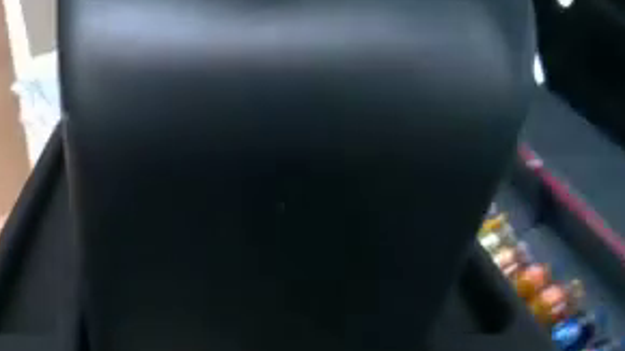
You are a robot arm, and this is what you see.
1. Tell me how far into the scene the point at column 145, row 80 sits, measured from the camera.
approx. 0.051 meters
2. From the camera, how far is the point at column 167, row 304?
approx. 0.067 meters
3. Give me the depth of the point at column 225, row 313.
approx. 0.068 meters
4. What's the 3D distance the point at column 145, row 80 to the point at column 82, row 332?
approx. 0.041 meters
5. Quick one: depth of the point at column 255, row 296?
approx. 0.067 meters
